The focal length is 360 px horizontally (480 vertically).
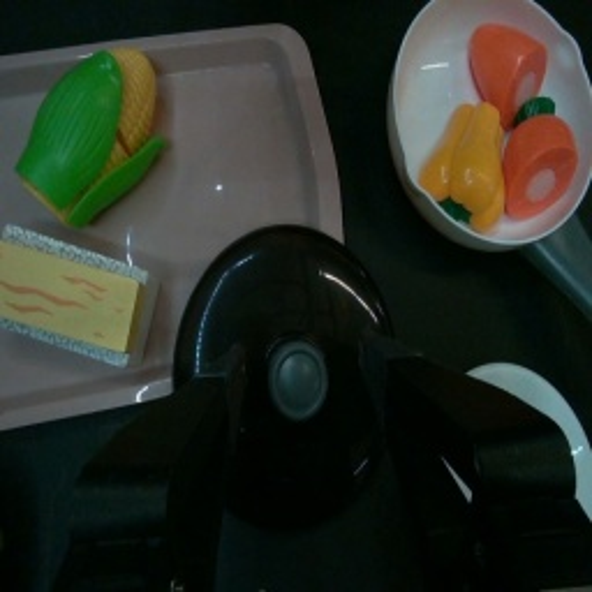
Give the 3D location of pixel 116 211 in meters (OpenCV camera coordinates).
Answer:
(-0.107, -0.039, 0.213)

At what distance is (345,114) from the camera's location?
0.241 metres

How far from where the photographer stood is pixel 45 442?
0.195 m

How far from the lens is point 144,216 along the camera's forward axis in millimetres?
212

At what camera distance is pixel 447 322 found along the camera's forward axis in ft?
0.746

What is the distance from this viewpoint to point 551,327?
0.232 m

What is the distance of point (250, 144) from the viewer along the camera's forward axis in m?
0.222

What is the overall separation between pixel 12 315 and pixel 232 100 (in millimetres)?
148

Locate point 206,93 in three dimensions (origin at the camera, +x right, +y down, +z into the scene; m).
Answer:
(-0.056, -0.095, 0.224)

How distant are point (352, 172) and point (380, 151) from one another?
0.023 meters

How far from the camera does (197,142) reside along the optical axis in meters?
0.219

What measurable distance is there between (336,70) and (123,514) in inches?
9.36

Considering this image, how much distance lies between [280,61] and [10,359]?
206 millimetres

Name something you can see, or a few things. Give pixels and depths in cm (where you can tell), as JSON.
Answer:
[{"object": "lid", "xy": [290, 350]}, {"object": "tray", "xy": [234, 142], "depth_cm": 22.1}]

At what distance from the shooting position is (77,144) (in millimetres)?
187
